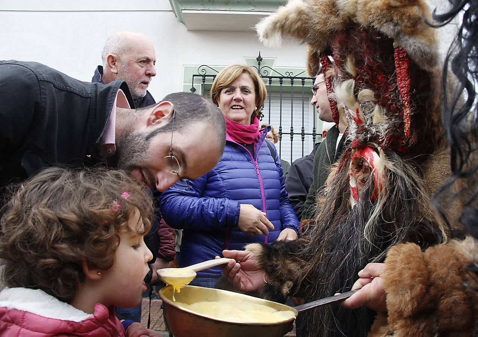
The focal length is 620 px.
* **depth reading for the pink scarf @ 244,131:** 2.45m.
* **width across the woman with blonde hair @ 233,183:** 0.47m.
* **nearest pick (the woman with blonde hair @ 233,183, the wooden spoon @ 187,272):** The wooden spoon.
